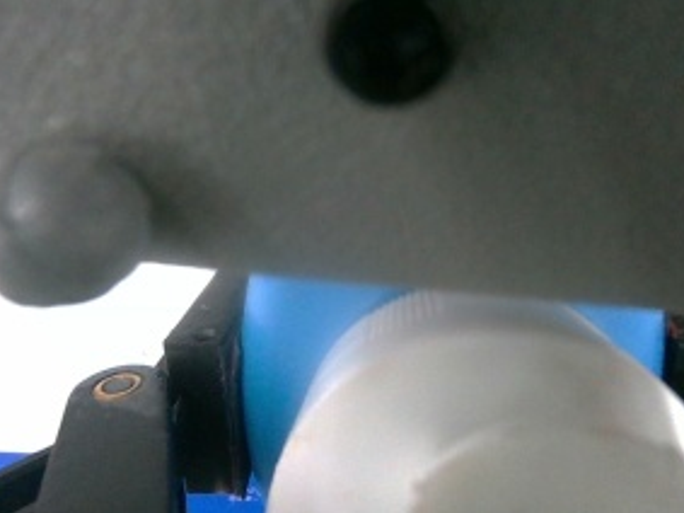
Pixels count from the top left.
The white cap at (499,431) and the spot at pixel (325,337): which of them is farther from the lens? Answer in a sentence.
Answer:
The spot at pixel (325,337) is further.
What is the distance between the camera and the spot at pixel (56,361)? Answer in a sentence.
Answer:
I'd say 0.350m.
hey which is further back, the spot at pixel (375,313) or the spot at pixel (153,306)
Tell me briefly.
Answer:
the spot at pixel (153,306)
Measure the straight-line distance from the spot at pixel (276,303) to the white cap at (499,431). Tell me briefly.
Answer:
About 0.034m.
How far does the spot at pixel (76,417) lie from the point of view of this shot? Tell me briefly.
Answer:
0.066m.
Tell me the distance from the viewpoint to the spot at pixel (276,303). Tell me briefly.
Answer:
Depth: 0.071m.
distance from camera to the spot at pixel (206,410)? Answer in a sentence.
Answer:
I'd estimate 0.074m.
